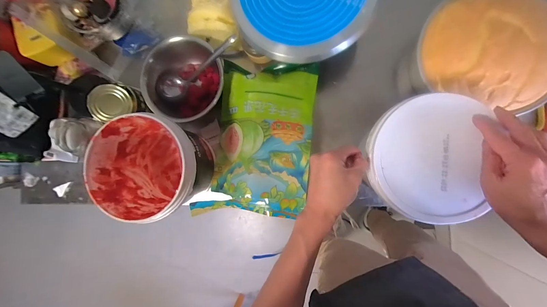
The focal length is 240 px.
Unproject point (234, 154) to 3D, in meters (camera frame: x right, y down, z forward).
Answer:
(-0.090, 0.001, 0.553)

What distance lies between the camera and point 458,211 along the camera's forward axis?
366mm

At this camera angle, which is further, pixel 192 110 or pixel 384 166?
pixel 192 110

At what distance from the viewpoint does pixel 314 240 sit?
0.335 meters

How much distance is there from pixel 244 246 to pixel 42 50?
1.223 m

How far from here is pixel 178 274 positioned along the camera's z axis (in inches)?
55.11

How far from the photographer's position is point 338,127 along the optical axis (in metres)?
0.581

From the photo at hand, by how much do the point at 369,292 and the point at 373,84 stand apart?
17.74 inches

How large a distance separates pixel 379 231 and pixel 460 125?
74.4 cm

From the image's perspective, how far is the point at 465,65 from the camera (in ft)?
1.486

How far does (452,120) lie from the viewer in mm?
371

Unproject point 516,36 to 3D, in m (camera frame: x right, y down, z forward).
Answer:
(0.430, -0.208, 0.431)

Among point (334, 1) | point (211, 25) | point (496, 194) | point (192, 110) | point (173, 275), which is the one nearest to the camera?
point (496, 194)

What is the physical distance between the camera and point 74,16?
629 mm

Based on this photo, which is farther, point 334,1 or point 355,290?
point 334,1

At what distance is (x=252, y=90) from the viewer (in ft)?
1.764

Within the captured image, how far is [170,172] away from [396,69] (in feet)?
2.114

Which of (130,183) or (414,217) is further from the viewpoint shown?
(130,183)

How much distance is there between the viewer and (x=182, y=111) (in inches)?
24.37

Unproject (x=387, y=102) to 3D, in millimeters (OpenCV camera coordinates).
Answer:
(292, -131, 625)

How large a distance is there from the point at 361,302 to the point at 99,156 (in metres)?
0.539

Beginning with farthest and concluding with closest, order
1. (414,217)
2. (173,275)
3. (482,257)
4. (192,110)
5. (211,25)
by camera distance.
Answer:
(173,275), (482,257), (192,110), (211,25), (414,217)

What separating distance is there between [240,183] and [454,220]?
1.236 ft
